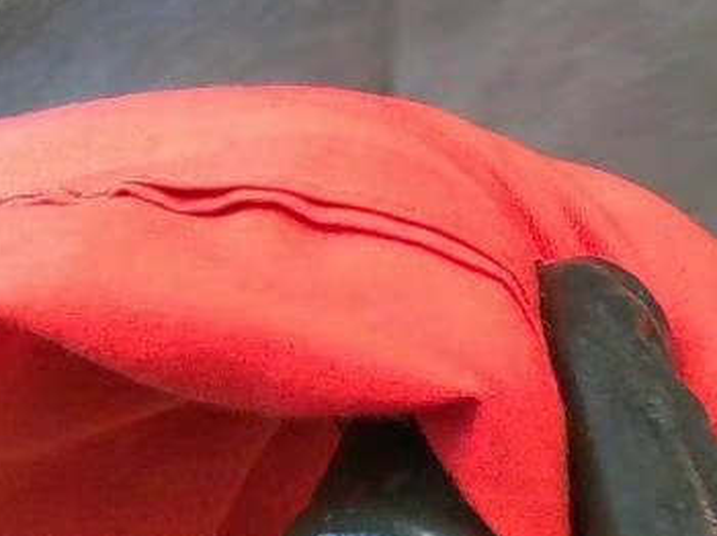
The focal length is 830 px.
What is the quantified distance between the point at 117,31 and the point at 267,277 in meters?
0.62

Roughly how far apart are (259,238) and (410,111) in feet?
0.10

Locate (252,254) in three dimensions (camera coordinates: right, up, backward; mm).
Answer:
(-8, 1, -61)

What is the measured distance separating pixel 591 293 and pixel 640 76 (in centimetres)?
36.7

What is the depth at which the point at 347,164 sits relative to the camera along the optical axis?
68 millimetres

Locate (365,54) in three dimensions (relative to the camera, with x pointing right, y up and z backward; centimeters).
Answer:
(0.4, 13.3, -50.7)

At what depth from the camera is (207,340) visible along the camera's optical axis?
2.30 inches

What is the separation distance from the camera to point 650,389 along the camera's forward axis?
6.3 centimetres

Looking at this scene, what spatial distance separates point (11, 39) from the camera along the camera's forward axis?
28.02 inches

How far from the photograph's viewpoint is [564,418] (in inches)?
2.49

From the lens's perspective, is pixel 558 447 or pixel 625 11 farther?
pixel 625 11

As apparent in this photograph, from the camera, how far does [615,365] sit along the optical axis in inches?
2.54

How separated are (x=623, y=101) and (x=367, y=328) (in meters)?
0.38

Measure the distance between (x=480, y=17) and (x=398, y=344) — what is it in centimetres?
45.4

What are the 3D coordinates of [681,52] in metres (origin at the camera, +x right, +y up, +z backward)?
(0.159, 0.107, -0.402)

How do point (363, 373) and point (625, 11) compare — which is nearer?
point (363, 373)

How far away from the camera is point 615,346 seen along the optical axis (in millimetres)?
66

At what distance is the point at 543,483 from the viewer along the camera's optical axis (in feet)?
0.20

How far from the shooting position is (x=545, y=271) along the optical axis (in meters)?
0.08

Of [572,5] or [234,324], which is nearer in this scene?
[234,324]

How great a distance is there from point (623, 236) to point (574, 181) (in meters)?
0.01
